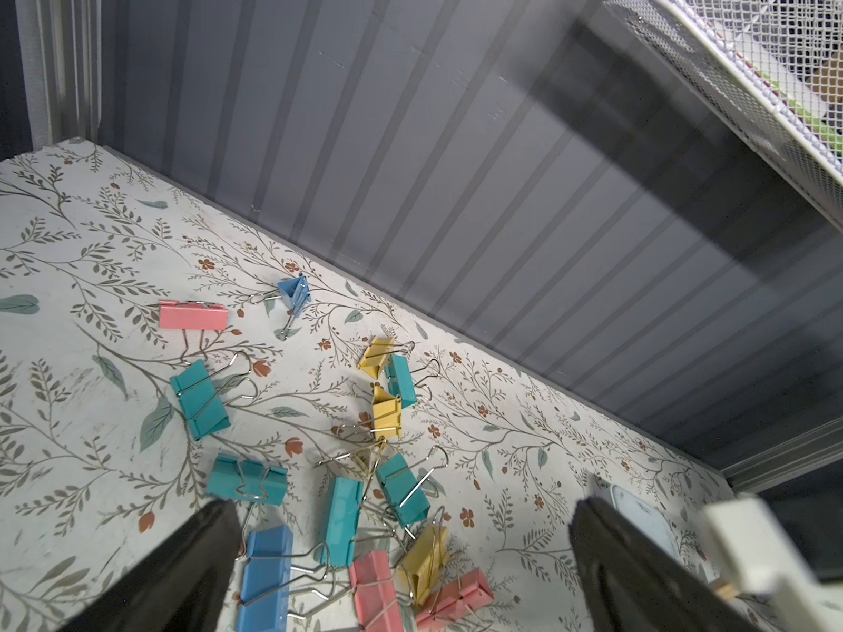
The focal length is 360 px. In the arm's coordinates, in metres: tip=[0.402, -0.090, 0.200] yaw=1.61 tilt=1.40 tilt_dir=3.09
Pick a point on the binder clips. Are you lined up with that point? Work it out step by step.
Binder clips: pixel (342, 520)
Where the gripper would land if lowered vertically: below the picture
Gap right in the picture: about 0.040 m
Gap up in the picture: about 0.071 m
Picture right, in the arm's axes = (cos(yaw), sin(yaw)) = (cos(1.61), sin(1.61)) = (-0.039, 0.999)
Picture up, in the arm's axes = (-sin(yaw), cos(yaw)) = (-0.999, -0.039)
Move = gap right * picture right + gap up * picture up = 0.040 * (-0.039, 0.999) + 0.071 * (-0.999, -0.039) = (-0.072, 0.037) m
New position = tip + move = (0.402, -0.090) + (-0.072, 0.037) = (0.330, -0.053) m
Length of the move = sqrt((-0.072)^2 + 0.037^2) = 0.081 m
Lined up (within 0.02 m)? 0.081 >= 0.02, so no
